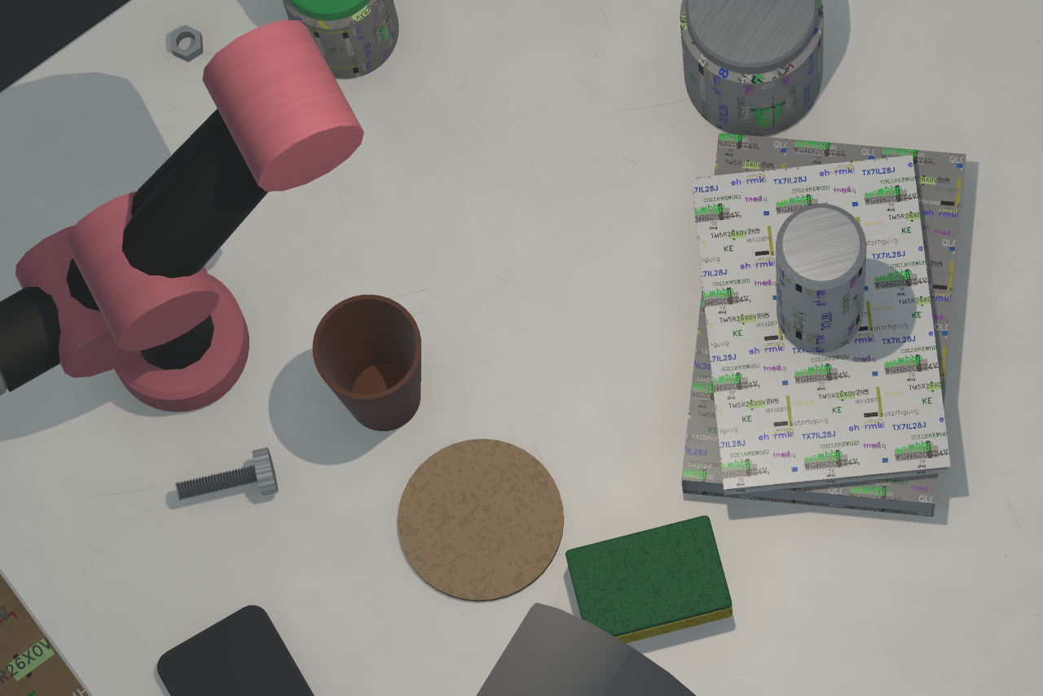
Camera distance of the spot at (949, 193) in centimetres?
248 centimeters.

What's the distance from my viewpoint to the bolt located at (235, 478) in centimetres?
247 centimeters.

How far back from the lens is the cup located at (371, 359) in centimetres?
249 centimeters.

distance from camera to the book located at (795, 389) in centimetres?
243 centimeters.

I need to know: is the sponge located at (651, 580) over 500 centimeters from the camera?
No.

Find the distance between the spot at (216, 202) and the camera. Use centimetres.
227 centimeters.

Depth to the spot at (926, 209), please. Use centimetres.
247 centimeters.

Estimate the true distance between the sponge located at (651, 580) and the book located at (795, 389). Use centimetres.
15 centimeters.

